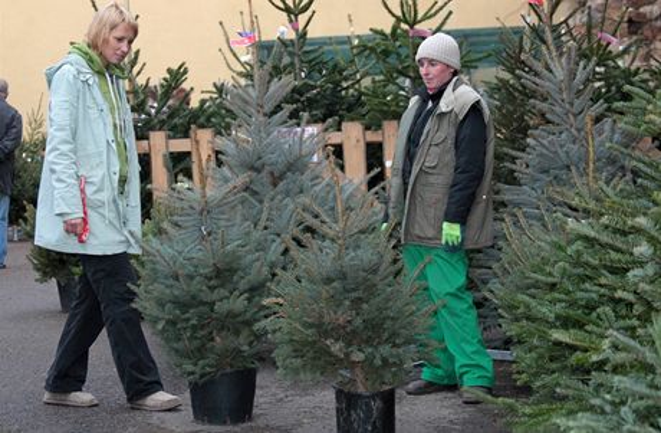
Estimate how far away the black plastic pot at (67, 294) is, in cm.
1010.2
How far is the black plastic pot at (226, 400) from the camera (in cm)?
620.3
